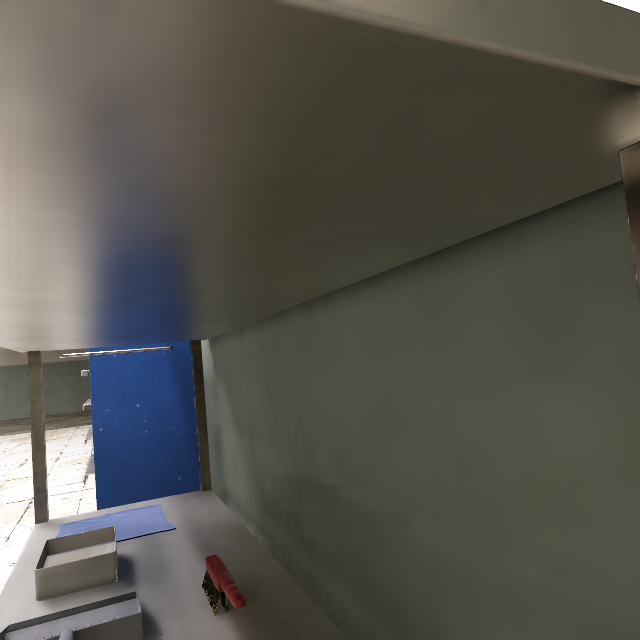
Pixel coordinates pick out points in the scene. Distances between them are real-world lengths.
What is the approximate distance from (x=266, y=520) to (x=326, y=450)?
1.778 ft

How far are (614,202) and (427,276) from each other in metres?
0.259

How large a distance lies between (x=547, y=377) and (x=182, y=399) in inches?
75.89

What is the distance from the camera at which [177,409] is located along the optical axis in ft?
7.080

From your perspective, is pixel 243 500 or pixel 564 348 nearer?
pixel 564 348

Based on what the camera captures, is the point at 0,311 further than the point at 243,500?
No

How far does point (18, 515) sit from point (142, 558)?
6.595 feet

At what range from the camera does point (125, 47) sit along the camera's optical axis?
17.2 centimetres

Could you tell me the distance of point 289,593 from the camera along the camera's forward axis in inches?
39.26

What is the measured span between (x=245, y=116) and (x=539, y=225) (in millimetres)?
346

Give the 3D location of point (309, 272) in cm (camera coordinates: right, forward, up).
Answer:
(-1.4, 65.5, 6.5)

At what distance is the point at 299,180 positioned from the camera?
31.5 cm

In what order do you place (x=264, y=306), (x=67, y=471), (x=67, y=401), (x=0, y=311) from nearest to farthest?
(x=0, y=311), (x=264, y=306), (x=67, y=471), (x=67, y=401)

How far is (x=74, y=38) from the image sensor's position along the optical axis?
165mm

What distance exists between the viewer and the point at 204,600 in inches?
39.39

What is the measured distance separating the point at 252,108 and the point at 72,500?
3367mm

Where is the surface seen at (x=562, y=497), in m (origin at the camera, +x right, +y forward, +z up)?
(0.233, 0.458, -0.170)

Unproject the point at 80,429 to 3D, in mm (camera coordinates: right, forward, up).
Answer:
(-3584, 7151, -1638)

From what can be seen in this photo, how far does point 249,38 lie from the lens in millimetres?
173

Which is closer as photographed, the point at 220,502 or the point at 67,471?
the point at 220,502

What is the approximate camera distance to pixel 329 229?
443mm

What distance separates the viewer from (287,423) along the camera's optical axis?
116.3cm

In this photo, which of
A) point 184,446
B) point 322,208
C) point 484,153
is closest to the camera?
point 484,153
